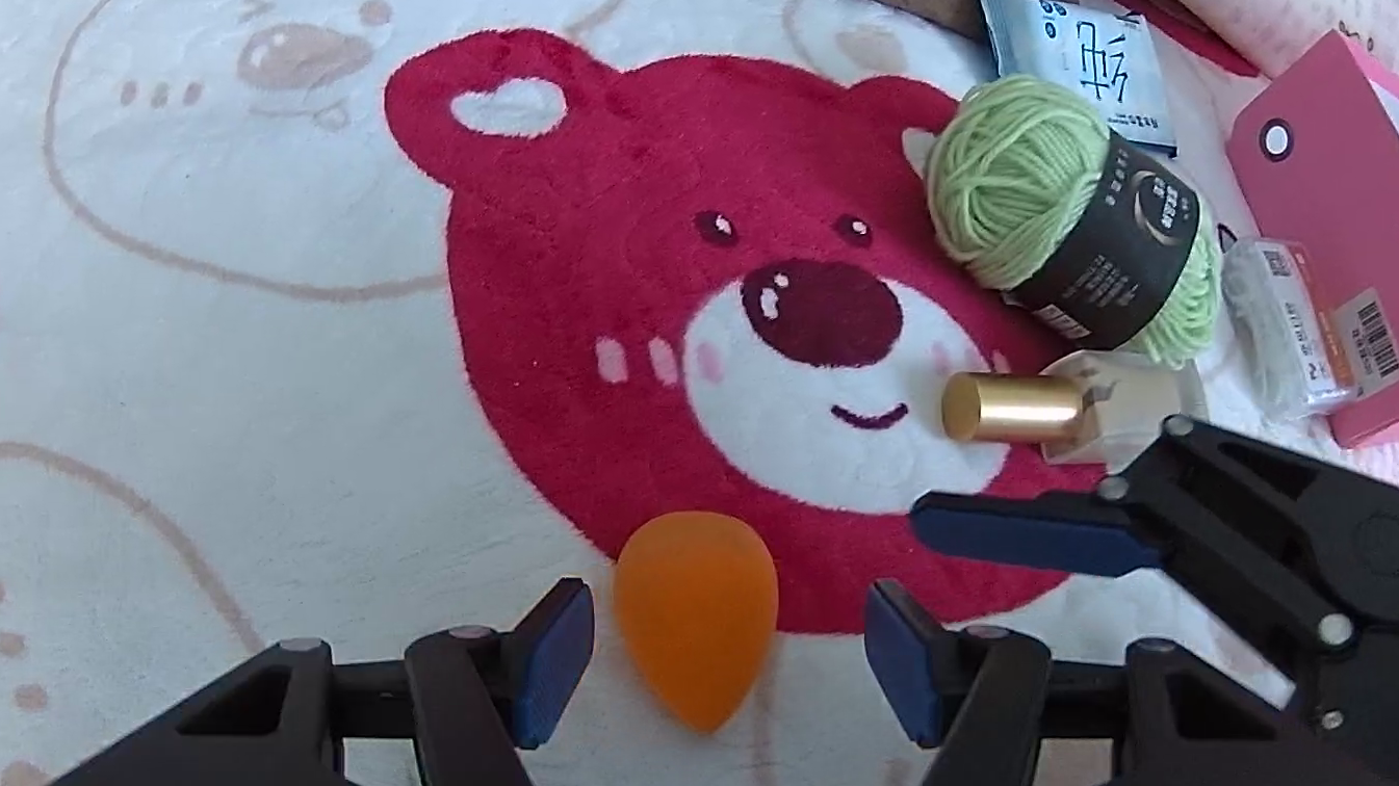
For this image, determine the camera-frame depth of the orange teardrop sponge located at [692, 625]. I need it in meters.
Approximately 0.176 meters.
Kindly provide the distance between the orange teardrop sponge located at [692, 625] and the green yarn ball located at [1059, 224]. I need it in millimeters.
Approximately 165 millimeters.
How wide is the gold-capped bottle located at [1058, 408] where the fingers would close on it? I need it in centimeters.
Approximately 2.1 centimeters.
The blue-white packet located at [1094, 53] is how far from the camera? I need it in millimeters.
Approximately 313 millimeters.
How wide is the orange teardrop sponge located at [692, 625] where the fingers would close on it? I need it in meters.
Approximately 0.039 meters.
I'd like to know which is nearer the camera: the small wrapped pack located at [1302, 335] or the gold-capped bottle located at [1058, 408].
The gold-capped bottle.
